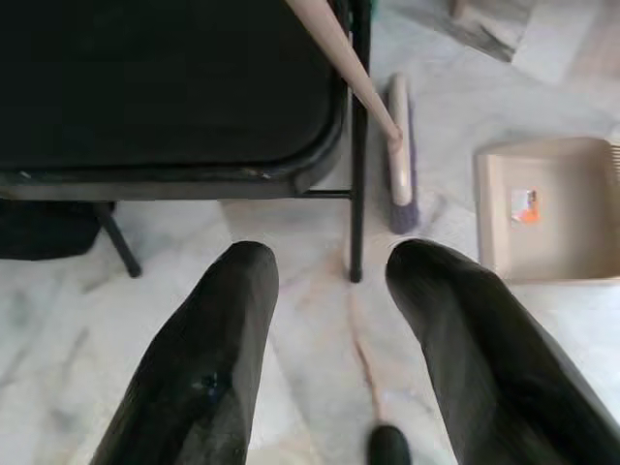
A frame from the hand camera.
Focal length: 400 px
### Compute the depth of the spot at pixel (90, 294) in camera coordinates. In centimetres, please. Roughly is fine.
77 cm

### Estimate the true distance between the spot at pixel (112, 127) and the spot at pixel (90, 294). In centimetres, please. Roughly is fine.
55 cm

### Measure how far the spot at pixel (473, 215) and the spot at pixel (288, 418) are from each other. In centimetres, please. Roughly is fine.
48 cm

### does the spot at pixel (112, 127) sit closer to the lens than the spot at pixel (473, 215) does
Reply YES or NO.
YES

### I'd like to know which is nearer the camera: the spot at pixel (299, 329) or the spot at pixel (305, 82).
the spot at pixel (305, 82)

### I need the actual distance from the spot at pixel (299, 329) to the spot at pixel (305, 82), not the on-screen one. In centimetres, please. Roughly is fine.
46 cm

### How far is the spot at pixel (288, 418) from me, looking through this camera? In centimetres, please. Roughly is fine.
65 cm

